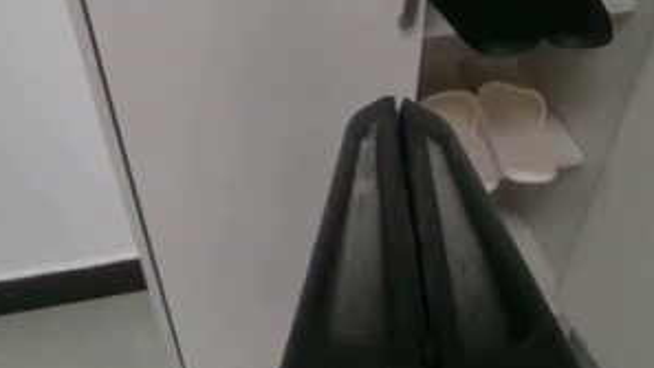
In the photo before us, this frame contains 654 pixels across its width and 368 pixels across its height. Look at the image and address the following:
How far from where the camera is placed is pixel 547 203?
89.8cm

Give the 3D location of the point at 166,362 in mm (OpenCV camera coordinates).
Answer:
(-220, 243, 1004)

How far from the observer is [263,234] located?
0.651 meters

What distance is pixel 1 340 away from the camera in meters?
1.023

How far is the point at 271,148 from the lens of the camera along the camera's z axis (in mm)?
576

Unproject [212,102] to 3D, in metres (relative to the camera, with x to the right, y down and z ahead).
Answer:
(-0.084, -0.060, 0.528)

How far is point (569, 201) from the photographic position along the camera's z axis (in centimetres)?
85.6

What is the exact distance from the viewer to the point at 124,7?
45.6 centimetres

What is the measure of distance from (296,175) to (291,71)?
0.360 ft

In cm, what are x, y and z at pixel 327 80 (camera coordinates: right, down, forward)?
(0.0, -7.8, 54.2)

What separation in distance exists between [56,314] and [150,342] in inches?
5.90

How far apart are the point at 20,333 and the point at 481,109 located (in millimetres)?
704

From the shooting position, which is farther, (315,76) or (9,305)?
(9,305)

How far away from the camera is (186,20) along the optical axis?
0.474 metres

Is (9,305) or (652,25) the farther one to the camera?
(9,305)

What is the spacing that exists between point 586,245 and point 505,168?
16.6cm

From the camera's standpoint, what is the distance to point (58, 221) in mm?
956

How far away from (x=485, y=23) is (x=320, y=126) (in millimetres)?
167

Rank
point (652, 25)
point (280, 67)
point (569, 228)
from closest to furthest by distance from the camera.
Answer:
point (280, 67)
point (652, 25)
point (569, 228)

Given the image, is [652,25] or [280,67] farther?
[652,25]

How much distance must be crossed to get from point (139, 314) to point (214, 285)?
0.413m

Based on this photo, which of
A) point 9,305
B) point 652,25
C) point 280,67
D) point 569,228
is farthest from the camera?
point 9,305

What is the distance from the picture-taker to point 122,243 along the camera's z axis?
1.010m
